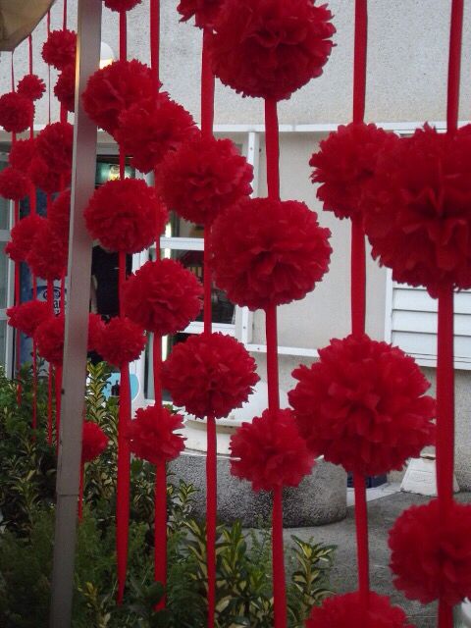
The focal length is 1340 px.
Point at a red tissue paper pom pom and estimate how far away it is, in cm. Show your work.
Pixel: (363, 405)
Endpoints: (299, 367), (431, 444)
Apparent size = √((431 − 299)² + (444 − 367)²) = 153 px
Real size ≈ 25.0 cm
Depth = focal length × real size / apparent size = 1340 × 25.0 / 153 = 219.0 cm
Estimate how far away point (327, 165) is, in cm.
253.5
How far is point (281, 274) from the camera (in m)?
2.572
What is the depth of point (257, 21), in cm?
242.9
